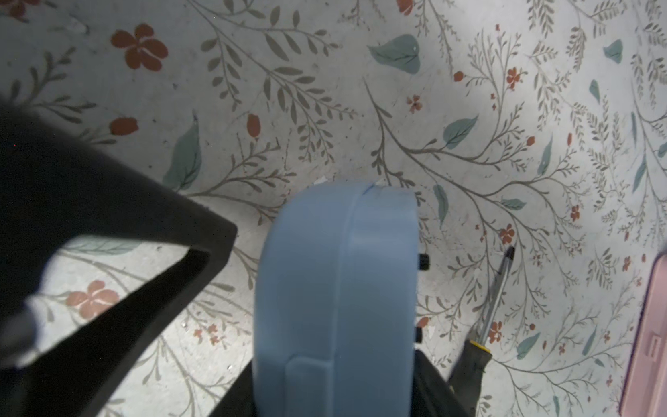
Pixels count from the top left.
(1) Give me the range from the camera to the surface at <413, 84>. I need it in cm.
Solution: It's about 15.7 centimetres away.
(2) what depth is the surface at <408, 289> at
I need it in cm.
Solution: That's 6.6 centimetres.
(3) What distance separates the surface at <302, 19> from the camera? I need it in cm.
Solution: I'd estimate 12.9 centimetres.
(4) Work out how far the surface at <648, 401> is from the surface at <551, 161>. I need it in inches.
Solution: 12.7 inches or so.
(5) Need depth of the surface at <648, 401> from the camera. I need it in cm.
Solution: Close to 30.0 centimetres.
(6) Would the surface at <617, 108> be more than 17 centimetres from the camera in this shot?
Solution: yep
